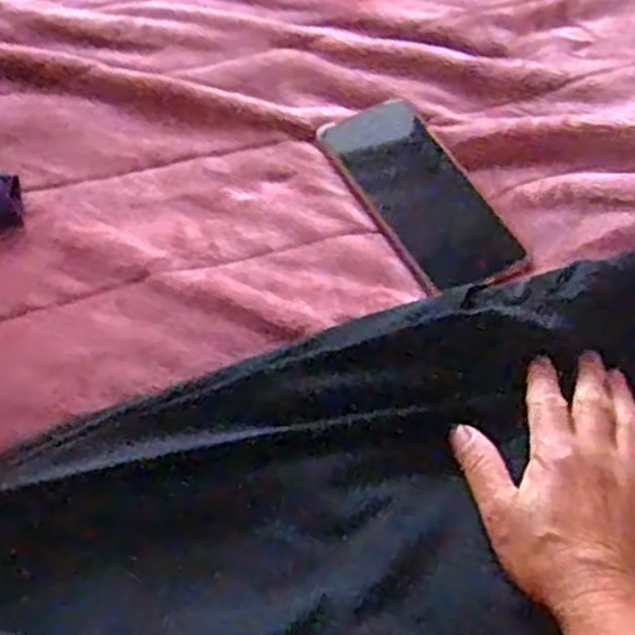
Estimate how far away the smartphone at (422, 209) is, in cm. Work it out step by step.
Opposite edges: (358, 112), (485, 281)
Real span parallel to the image plane: about 14.8 cm
Apparent span = sqrt((485 - 358)^2 + (281 - 112)^2) = 211 px
Focal length: about 870 px
Distance = focal length * real span / apparent span = 870 * 14.8 / 211 = 61.0 cm
